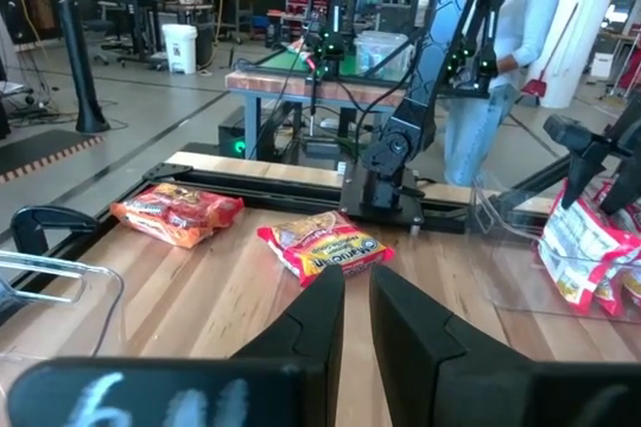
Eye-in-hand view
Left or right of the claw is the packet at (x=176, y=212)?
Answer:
left
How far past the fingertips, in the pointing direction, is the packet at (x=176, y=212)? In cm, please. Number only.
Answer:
37.4
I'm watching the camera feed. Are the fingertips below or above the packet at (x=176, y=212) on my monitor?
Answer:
below
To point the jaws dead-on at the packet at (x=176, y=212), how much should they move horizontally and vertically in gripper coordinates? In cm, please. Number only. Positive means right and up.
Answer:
-20.6, -11.0
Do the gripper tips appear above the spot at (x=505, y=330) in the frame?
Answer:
yes
